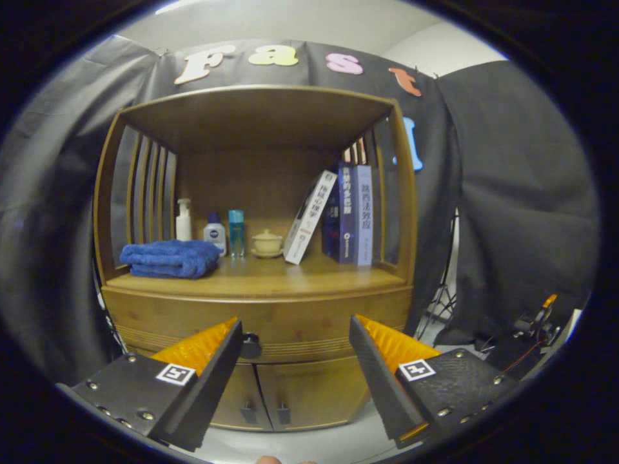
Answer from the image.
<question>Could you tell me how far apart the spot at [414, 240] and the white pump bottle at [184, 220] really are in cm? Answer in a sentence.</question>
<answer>In the real scene, the spot at [414, 240] and the white pump bottle at [184, 220] are separated by 54.8 centimeters, point to point.</answer>
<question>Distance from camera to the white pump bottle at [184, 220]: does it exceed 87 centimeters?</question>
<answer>No</answer>
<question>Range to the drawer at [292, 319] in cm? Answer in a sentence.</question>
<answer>In camera coordinates, the drawer at [292, 319] has a depth of 28.2 centimeters.</answer>
